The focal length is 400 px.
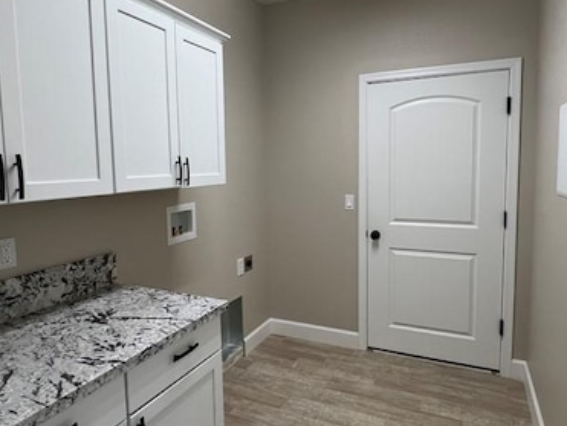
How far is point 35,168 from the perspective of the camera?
1265 mm

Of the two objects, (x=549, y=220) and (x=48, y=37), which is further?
(x=549, y=220)

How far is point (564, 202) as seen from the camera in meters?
1.71

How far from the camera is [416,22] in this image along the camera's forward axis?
2718 millimetres

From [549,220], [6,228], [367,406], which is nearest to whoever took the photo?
[6,228]

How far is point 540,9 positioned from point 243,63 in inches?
76.4

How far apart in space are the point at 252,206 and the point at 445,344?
174cm

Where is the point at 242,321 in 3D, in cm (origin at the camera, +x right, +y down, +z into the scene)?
(-31, 82, 310)

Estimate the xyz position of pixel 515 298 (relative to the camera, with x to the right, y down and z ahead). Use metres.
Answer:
(1.54, 0.56, 2.67)

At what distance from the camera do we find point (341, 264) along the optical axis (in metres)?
3.17

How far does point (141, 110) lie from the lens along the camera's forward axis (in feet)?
5.36

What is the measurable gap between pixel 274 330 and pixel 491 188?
6.68 feet

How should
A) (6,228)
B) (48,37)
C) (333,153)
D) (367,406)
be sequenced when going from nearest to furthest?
(48,37)
(6,228)
(367,406)
(333,153)

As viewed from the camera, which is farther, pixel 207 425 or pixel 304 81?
pixel 304 81

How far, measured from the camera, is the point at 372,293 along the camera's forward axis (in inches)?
122

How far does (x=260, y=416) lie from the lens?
237 cm

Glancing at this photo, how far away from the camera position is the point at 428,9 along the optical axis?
8.78ft

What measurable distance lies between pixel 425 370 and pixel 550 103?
1.89 meters

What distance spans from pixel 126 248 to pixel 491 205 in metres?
2.27

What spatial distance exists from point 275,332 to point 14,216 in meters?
2.36

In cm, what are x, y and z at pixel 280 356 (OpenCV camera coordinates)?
(-2, 108, 308)

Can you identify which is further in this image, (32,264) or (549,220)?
(549,220)

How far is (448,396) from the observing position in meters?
2.53
